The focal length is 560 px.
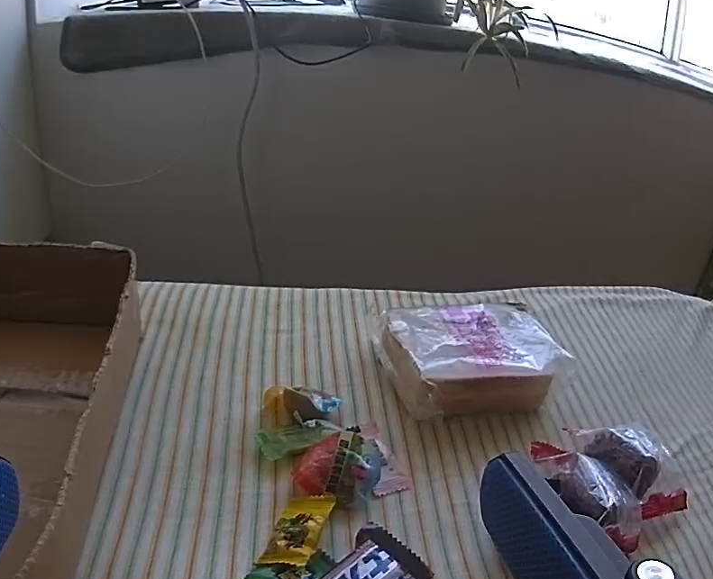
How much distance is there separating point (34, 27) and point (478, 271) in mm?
732

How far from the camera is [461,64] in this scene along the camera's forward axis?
69.1 cm

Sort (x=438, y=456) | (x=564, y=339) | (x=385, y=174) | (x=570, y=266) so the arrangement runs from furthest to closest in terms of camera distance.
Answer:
1. (x=570, y=266)
2. (x=385, y=174)
3. (x=564, y=339)
4. (x=438, y=456)

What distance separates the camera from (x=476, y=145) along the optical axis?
0.750m

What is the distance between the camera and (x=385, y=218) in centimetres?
78.1

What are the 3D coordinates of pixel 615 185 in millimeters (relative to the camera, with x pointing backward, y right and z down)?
(-820, 425, -165)

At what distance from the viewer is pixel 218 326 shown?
379mm

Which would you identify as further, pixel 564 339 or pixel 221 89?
pixel 221 89

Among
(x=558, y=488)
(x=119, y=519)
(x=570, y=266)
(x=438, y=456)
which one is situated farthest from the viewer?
(x=570, y=266)

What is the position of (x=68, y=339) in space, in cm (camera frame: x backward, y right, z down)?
(-34.0, -19.4, 3.5)

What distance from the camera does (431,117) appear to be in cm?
72.0

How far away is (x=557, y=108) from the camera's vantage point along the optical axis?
74.2 cm

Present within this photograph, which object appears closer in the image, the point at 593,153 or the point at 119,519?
the point at 119,519

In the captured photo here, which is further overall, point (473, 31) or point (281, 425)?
point (473, 31)

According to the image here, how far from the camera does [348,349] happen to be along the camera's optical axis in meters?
0.379

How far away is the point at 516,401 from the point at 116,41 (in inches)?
24.37

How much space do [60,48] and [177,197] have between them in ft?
0.869

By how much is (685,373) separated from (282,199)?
1.790ft

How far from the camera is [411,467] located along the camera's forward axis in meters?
0.297

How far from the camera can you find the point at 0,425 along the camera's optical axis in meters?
0.264

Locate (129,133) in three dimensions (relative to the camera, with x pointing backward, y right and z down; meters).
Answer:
(-0.672, -0.295, -0.210)

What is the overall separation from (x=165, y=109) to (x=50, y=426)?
50.7 cm

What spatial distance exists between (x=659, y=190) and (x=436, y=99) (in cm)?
44.1
